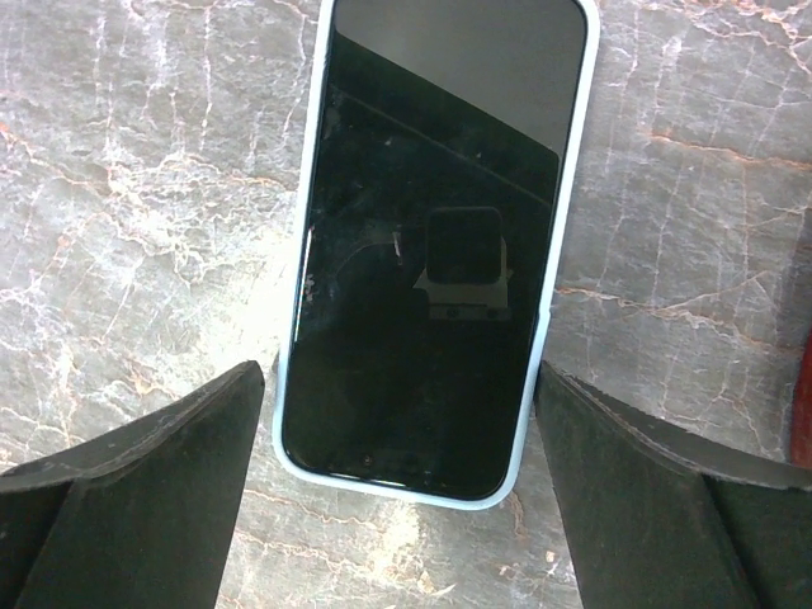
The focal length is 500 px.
The side offset from the fingertips to the phone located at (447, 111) works out to 0.015 meters to the right.
The approach-axis offset between the TCP and the phone is 0.051 meters.
